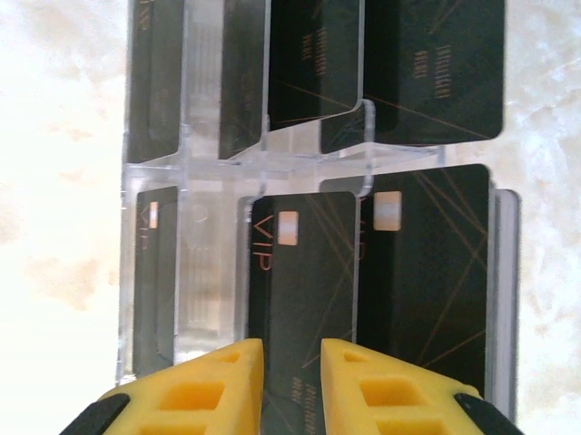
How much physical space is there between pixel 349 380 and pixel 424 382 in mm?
14

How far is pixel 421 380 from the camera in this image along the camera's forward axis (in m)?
0.068

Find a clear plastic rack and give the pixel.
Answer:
(182,163)

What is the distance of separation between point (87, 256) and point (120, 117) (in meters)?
0.068

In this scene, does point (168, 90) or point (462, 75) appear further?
point (168, 90)

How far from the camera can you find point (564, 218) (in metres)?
0.236

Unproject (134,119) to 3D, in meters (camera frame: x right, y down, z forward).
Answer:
(-0.071, -0.046, 0.161)

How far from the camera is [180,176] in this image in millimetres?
126

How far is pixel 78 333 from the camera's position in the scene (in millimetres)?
164

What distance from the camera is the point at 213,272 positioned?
0.177m

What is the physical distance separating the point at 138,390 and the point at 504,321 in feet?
0.249

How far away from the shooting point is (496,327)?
0.250ft

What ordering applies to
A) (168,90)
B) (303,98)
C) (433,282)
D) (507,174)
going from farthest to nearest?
(507,174), (168,90), (303,98), (433,282)

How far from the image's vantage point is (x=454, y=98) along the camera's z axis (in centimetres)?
9.3

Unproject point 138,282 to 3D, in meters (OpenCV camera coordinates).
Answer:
(-0.065, 0.026, 0.152)

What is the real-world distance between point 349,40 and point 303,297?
7.5 centimetres

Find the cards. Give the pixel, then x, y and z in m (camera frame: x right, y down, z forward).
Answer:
[427, 263], at (0.033, 0.010, 0.086)

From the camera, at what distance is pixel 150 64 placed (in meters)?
0.149

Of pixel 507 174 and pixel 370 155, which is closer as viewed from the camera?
pixel 370 155
